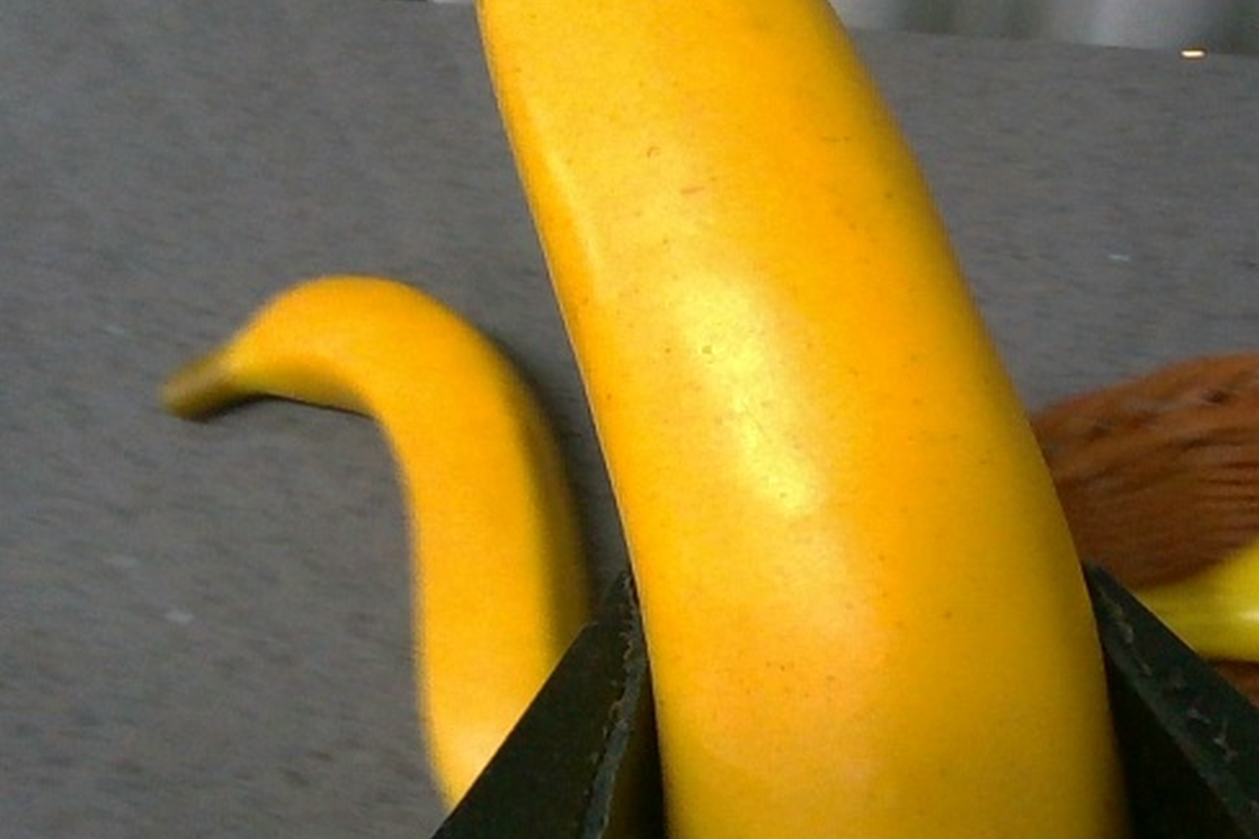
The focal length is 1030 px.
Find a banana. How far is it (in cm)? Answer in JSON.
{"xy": [893, 780], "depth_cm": 6.9}
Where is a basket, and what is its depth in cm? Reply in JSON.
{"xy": [1182, 460], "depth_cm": 20.7}
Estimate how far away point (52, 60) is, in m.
0.446
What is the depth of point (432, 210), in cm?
35.9
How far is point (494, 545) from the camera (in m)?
0.232
